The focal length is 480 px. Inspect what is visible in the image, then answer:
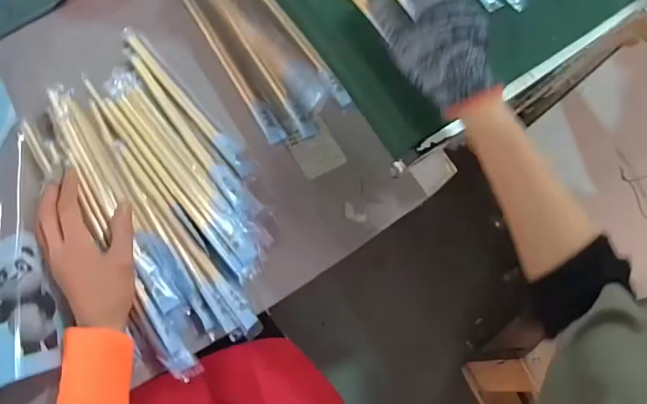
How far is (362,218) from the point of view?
0.485 metres

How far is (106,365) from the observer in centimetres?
32.4

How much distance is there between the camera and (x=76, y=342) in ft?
1.061

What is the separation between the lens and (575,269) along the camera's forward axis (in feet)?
3.333

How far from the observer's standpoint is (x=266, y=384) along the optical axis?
18.02 inches

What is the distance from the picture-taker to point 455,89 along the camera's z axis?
33.8 cm

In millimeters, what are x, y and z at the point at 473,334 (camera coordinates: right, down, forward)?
(343, 305, 1026)

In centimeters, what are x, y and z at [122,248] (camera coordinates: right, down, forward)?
(-16.5, 4.1, 37.0)

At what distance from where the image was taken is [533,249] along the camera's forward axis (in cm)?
35.7

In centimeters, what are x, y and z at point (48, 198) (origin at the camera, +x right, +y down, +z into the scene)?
(-23.8, 0.1, 36.6)

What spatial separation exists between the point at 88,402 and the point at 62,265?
0.116 meters

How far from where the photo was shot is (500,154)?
352 millimetres

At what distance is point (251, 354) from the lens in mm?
471
